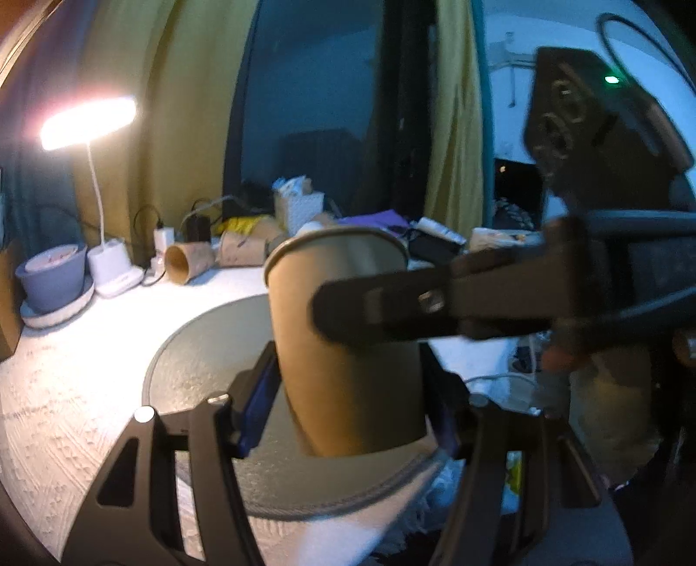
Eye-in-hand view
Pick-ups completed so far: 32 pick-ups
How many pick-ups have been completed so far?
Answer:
So far, 32 pick-ups have been completed.
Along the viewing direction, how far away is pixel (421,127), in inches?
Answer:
Its depth is about 41.0 inches.
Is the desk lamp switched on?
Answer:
Yes, the lamp is glowing brightly.
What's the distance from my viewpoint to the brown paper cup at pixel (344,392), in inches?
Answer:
About 3.1 inches from the camera.
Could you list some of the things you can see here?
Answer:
I can see paper cups, a lit lamp, a round grey mat, a blue pot, curtains and a white tablecloth.
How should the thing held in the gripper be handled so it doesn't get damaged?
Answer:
Grip it gently, since squeezing too hard could crush its thin sides.
